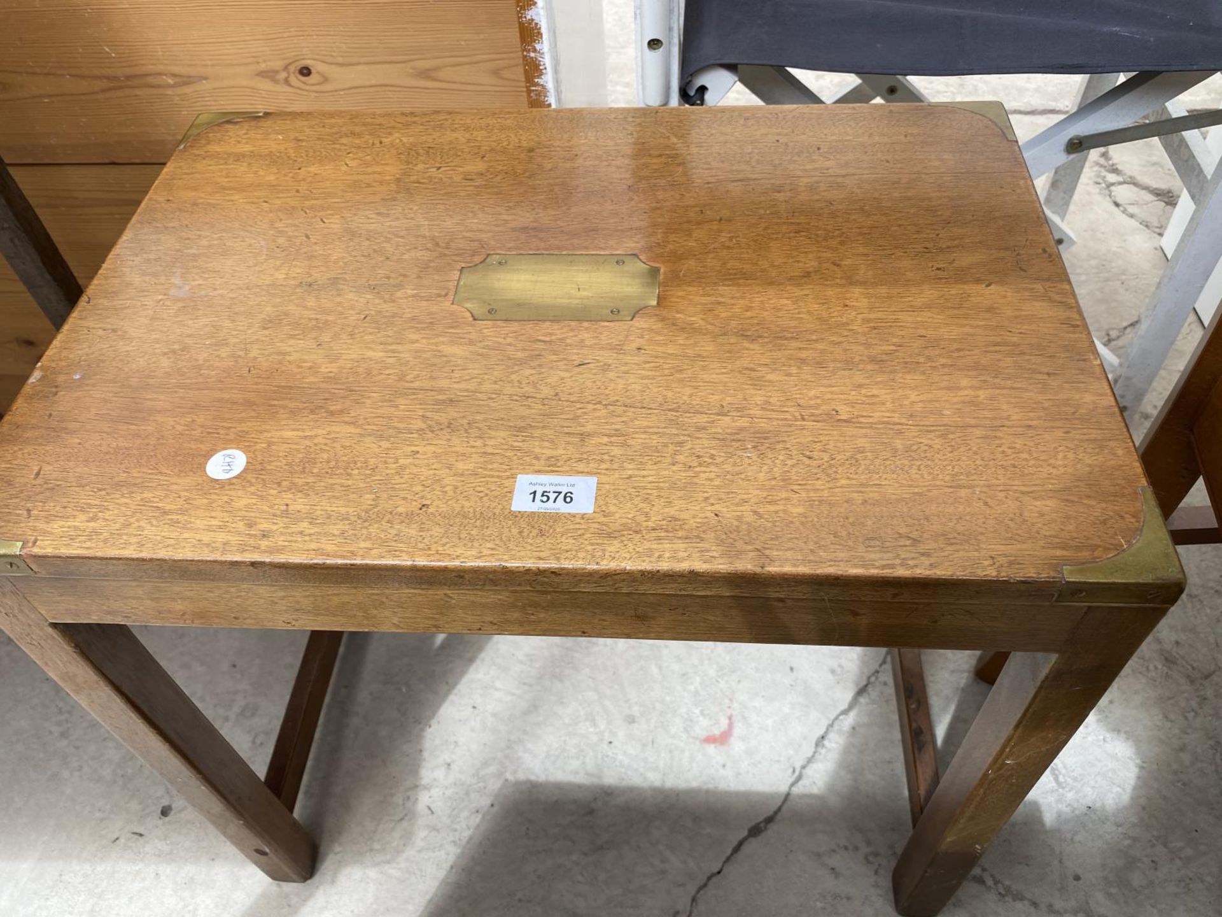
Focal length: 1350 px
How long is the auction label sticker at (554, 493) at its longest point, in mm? 40 millimetres, roughly.
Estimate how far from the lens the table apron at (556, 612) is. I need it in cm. About 69.8 centimetres.
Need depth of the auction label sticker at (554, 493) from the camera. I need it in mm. It's about 686 millimetres away.
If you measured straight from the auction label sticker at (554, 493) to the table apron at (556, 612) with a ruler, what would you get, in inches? 2.5 inches or so.
